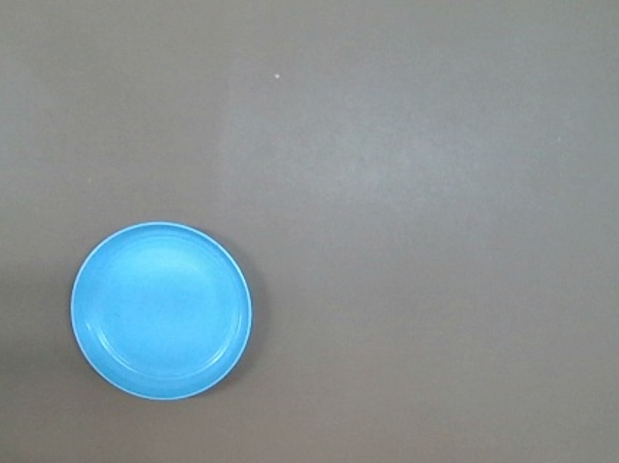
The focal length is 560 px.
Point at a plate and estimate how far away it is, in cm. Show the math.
Pixel: (160, 310)
Edge pixels: (71, 311), (251, 311)
Size in the image = 251 − 71 = 180 px
True size ≈ 20.0 cm
Depth = focal length × true size ÷ size in the image = 560 × 20.0 ÷ 180 = 62.2 cm
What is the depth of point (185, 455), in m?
0.666
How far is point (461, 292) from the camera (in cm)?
63.3
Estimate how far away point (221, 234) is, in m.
0.622
